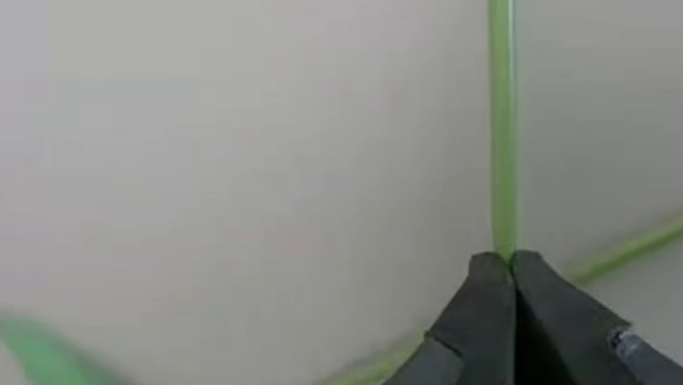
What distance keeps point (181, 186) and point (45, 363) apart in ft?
0.161

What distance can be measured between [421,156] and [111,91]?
2.60 inches

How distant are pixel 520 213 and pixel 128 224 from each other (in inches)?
3.30

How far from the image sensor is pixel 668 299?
0.398 ft

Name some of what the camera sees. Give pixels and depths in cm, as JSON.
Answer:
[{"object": "thin green stem", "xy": [498, 47], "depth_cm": 12.1}]

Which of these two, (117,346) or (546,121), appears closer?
(546,121)

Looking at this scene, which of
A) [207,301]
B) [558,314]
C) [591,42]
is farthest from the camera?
[207,301]

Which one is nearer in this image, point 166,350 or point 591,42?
point 591,42

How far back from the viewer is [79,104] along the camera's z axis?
13.8 centimetres

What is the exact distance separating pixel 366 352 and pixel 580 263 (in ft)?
0.164

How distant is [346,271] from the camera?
13.3 cm

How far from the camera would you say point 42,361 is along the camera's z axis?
14.5cm

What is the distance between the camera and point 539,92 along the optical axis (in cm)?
12.1

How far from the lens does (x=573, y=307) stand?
76mm

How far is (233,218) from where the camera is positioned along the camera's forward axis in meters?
0.135

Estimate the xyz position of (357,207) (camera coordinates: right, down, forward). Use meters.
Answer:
(0.004, 0.003, 0.131)

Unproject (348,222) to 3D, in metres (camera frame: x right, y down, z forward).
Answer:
(0.002, 0.006, 0.131)

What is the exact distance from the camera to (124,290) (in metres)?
0.141
